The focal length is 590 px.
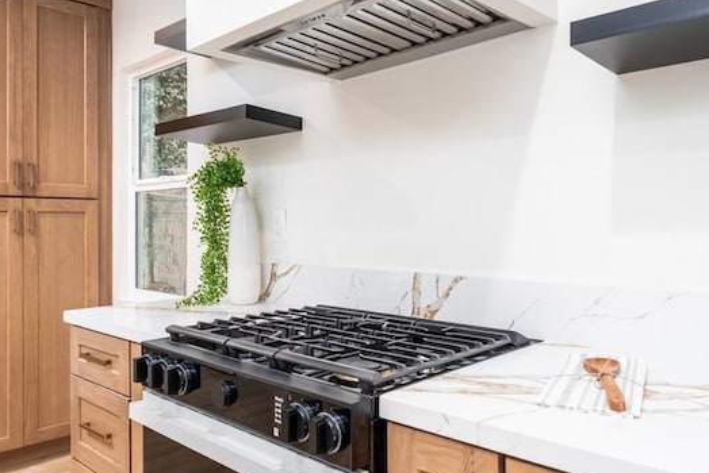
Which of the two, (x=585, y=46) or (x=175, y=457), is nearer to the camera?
(x=585, y=46)

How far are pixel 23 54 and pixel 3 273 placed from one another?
107cm

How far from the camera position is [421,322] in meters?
1.57

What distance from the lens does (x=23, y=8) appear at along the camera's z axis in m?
2.83

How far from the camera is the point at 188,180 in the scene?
2.41 m

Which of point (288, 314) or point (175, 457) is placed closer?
point (175, 457)

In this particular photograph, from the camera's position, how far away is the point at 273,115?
200cm

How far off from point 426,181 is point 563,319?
0.54 m

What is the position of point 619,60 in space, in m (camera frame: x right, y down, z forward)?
(0.55, -0.37, 1.23)

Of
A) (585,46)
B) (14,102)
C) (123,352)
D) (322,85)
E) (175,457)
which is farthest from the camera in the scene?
(14,102)

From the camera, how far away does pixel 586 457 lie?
77 cm

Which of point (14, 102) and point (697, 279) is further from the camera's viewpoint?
point (14, 102)

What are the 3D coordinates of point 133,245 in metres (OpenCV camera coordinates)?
(-1.20, 0.05, 3.15)

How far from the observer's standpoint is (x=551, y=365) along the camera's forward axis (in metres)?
1.20

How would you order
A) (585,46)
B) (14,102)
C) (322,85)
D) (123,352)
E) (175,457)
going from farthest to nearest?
(14,102) → (322,85) → (123,352) → (175,457) → (585,46)

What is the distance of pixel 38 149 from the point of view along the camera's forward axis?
2892 millimetres

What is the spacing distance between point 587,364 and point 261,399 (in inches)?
25.1

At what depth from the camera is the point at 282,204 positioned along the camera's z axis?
217cm

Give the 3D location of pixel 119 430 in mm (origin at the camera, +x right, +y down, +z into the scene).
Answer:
(-682, 563, 1686)

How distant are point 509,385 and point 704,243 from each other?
0.54 m

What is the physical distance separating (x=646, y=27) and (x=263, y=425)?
102 centimetres

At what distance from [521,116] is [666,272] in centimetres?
51

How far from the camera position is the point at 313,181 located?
2.05 meters
